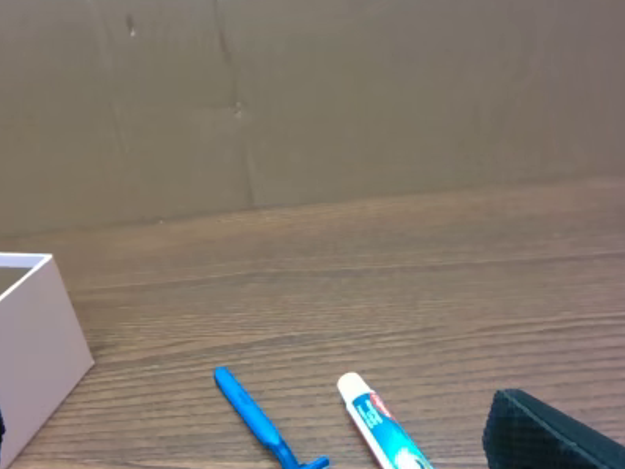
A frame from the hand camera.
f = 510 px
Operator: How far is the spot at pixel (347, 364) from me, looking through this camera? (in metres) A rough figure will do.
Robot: 0.38 metres
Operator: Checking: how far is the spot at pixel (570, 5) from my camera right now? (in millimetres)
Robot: 544 millimetres
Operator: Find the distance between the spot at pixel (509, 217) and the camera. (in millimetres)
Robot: 552 millimetres
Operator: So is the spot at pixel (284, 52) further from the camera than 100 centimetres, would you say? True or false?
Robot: False
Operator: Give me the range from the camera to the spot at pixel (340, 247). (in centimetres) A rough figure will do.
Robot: 53 centimetres
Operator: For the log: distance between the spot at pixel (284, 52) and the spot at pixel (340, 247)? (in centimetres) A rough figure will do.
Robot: 22 centimetres
